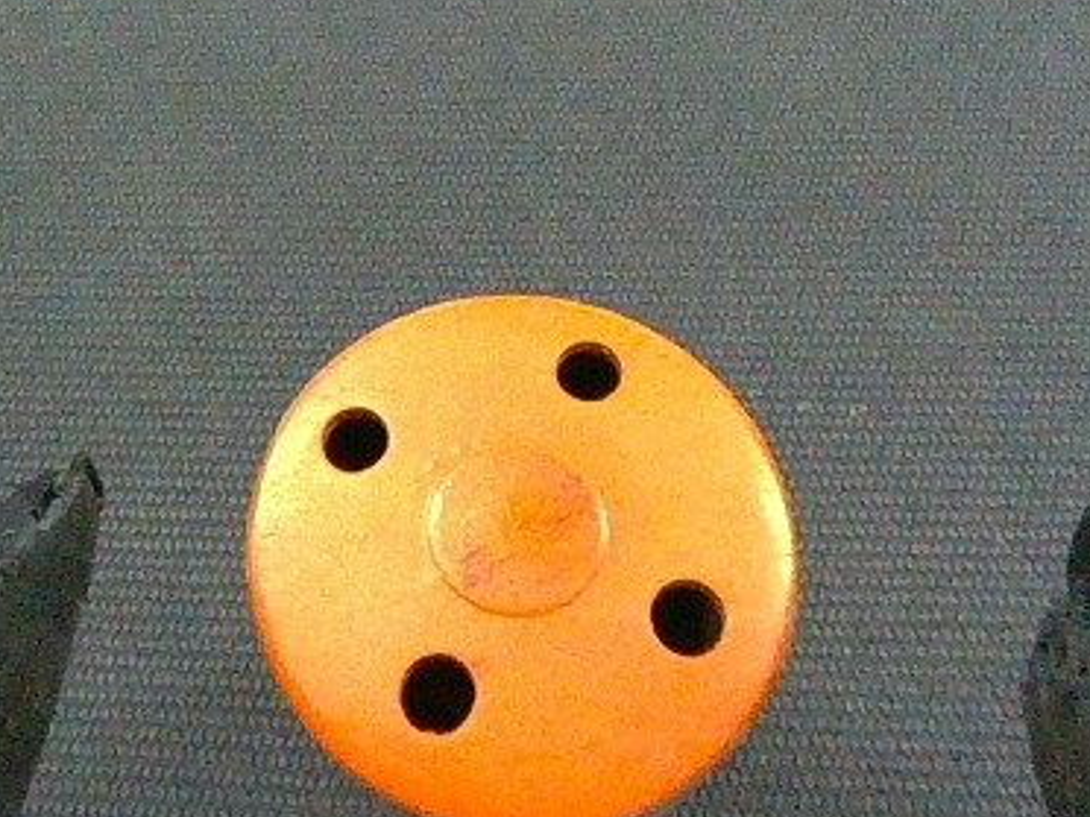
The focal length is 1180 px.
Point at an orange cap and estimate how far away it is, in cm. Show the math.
Location: (523, 581)
Endpoints: (328, 365), (713, 763)
Size in the image = sqrt((713 - 328)^2 + (763 - 365)^2) = 554 px
Real size ≈ 4.4 cm
Depth = focal length * real size / size in the image = 1180 * 4.4 / 554 = 9.4 cm
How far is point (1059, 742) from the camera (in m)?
0.10
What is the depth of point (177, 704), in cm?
16.6
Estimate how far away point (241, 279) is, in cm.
20.7
